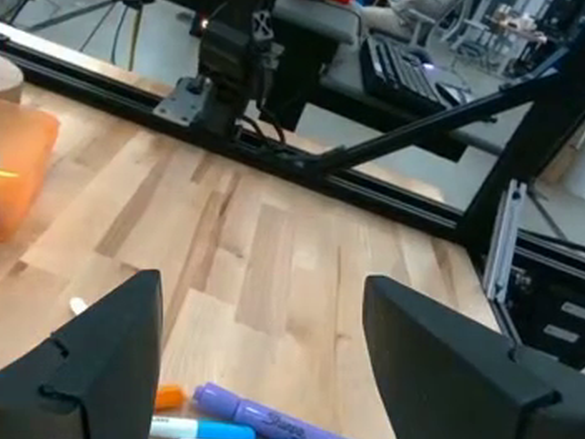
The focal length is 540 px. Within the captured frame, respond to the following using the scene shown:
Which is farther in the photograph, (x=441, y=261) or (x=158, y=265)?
(x=441, y=261)

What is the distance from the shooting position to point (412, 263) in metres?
0.640

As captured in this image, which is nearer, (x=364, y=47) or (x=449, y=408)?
(x=449, y=408)

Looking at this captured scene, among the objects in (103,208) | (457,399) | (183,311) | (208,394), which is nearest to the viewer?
(457,399)

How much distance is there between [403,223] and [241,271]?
29.7cm

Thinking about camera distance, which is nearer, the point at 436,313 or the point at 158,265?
the point at 436,313

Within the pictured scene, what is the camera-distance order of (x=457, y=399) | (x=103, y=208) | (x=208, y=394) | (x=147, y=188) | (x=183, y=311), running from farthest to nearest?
(x=147, y=188) > (x=103, y=208) > (x=183, y=311) > (x=208, y=394) > (x=457, y=399)

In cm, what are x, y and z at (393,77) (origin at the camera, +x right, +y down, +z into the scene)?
(17.9, -25.9, 100.1)

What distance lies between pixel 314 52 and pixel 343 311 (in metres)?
0.604

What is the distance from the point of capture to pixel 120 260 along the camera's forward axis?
441 mm

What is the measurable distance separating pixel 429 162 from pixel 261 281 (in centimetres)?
55.4

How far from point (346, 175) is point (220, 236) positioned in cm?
26.6

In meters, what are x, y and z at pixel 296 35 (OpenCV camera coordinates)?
(0.005, -0.328, 0.960)

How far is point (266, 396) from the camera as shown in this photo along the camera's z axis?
0.383m

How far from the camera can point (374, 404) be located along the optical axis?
42.1 centimetres

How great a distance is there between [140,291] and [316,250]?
1.613 feet

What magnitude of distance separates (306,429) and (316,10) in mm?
881

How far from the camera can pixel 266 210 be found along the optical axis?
612 mm

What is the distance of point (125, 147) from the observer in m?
0.606

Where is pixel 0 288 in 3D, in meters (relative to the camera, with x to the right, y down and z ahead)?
(-0.208, 0.050, 0.361)

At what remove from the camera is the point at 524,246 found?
760 mm

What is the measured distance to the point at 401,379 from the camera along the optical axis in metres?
0.094

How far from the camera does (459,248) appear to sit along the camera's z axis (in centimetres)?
72.6
